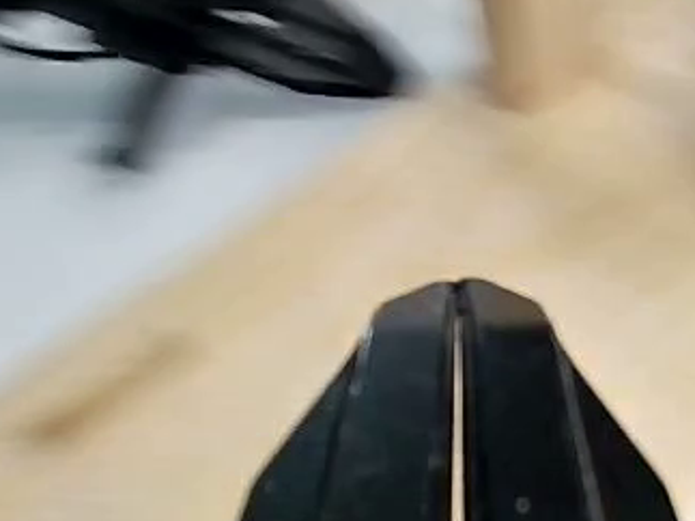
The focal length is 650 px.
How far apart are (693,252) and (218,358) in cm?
13.4

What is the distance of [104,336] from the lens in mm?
212

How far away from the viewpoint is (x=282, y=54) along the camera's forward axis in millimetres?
235

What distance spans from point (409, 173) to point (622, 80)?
77mm

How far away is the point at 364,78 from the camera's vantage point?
0.238m

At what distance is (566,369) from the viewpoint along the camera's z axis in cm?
7.0

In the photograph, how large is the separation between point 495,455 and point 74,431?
16.0 cm

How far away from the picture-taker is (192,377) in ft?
0.626

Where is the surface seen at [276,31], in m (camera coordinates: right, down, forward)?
(-0.024, -0.079, 0.232)

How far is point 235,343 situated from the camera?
193mm

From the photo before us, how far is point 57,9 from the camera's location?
24.1 centimetres

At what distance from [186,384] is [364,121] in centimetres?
11.2

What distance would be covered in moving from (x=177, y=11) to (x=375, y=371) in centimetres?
19.5

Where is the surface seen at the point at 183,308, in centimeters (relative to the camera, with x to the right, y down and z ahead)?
(-4.9, 1.5, 20.9)

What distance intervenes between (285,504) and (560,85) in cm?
18.1

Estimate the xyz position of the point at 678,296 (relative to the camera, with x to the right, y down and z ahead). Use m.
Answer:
(0.083, 0.009, 0.154)

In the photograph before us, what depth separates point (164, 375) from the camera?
0.638ft

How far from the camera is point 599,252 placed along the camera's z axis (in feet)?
0.559
